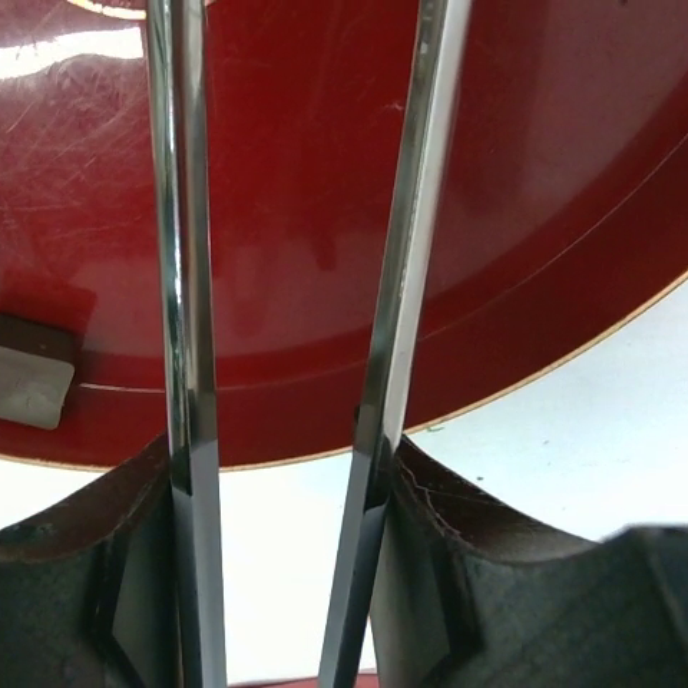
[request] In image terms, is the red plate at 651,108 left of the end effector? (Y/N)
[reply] N
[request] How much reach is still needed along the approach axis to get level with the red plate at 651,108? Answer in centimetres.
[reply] Approximately 5.4 centimetres.
